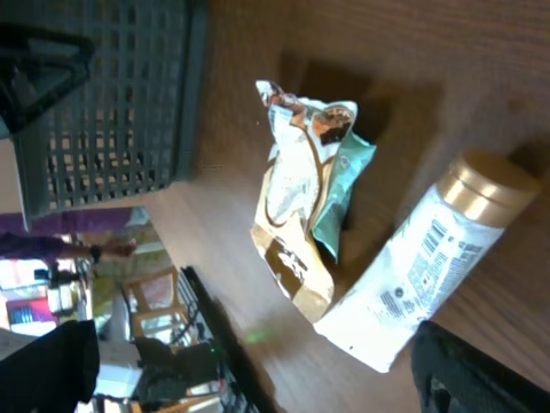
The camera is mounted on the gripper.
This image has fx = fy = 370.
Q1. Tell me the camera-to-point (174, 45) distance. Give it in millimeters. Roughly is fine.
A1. Point (174, 45) sits about 557 millimeters away.

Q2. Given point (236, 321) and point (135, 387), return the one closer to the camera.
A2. Point (135, 387), it seems.

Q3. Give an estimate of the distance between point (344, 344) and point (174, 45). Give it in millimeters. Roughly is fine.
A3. It comes to 480 millimeters.

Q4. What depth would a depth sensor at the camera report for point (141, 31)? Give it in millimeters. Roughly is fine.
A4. Around 516 millimeters.

